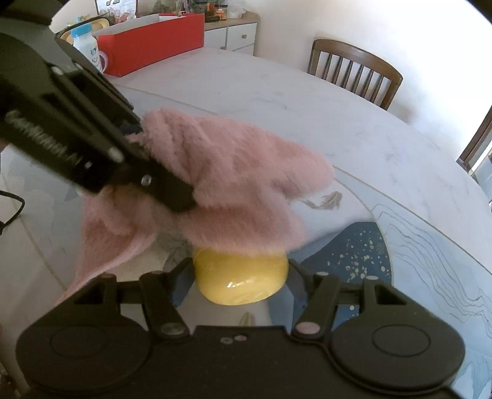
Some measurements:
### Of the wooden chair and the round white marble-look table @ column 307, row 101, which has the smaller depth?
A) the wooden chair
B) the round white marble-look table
B

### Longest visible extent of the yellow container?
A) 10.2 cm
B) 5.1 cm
B

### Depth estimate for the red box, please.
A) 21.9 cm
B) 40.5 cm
B

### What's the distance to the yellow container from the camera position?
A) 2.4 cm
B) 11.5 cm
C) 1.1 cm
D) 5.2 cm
B

